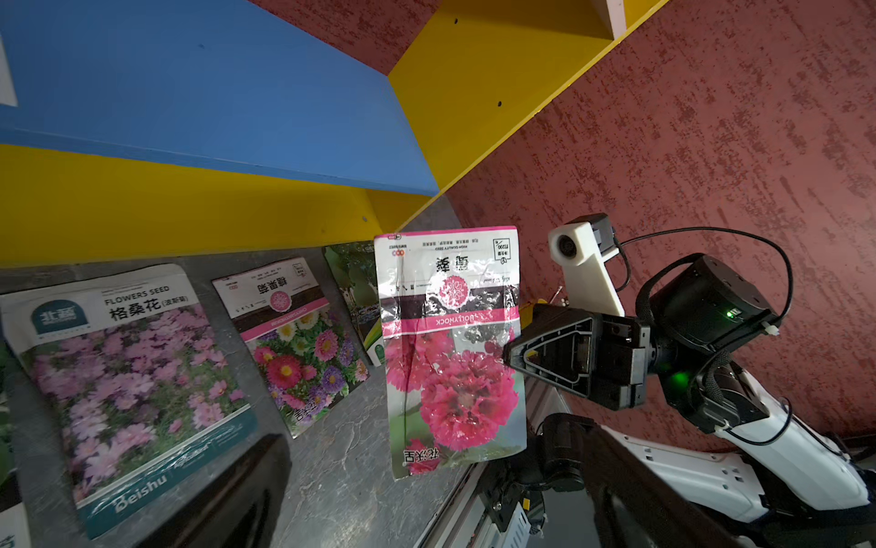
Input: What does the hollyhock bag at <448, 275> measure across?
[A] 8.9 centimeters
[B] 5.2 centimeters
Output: A
